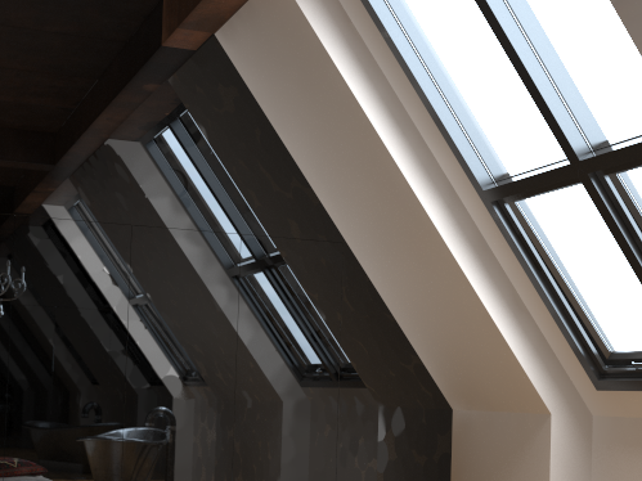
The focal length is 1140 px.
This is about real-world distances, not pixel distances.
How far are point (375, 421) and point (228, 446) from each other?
3.14 feet

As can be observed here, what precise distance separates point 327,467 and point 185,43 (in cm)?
264

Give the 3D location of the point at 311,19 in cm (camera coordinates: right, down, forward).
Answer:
(-5, -111, 592)

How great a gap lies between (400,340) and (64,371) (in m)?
2.10

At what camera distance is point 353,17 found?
597 centimetres

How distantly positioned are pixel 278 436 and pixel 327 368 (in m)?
0.52

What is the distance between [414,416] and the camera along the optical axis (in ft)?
23.3

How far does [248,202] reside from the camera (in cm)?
683

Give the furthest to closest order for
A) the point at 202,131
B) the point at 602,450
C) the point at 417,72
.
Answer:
the point at 202,131, the point at 602,450, the point at 417,72

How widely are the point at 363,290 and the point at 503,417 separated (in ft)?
3.80

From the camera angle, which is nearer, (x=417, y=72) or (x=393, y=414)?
(x=417, y=72)

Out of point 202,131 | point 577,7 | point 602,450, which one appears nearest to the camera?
point 577,7

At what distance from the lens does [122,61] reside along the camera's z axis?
6.64 metres

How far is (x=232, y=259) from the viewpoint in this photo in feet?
22.2

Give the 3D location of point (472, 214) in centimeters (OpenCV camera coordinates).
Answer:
(80, -13, 611)

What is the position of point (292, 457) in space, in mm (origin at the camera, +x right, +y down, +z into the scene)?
(-168, 1296, 6750)

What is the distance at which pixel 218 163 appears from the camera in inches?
267

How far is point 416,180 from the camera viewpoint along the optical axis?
238 inches

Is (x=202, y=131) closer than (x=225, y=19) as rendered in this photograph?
No

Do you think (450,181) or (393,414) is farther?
(393,414)

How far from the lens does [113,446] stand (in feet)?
20.8

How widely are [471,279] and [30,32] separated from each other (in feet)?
9.24

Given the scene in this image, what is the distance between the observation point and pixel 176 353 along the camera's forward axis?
258 inches
